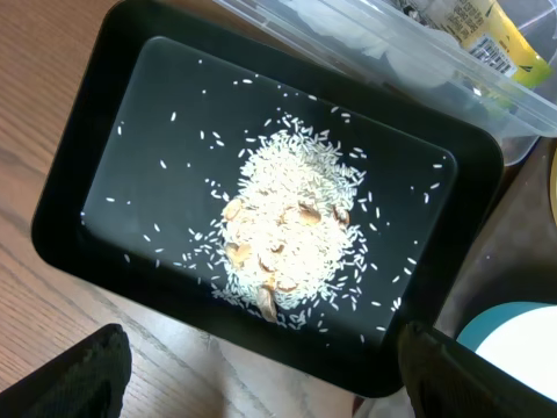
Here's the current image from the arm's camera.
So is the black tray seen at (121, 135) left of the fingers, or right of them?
left
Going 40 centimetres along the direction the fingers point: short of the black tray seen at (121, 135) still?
No.
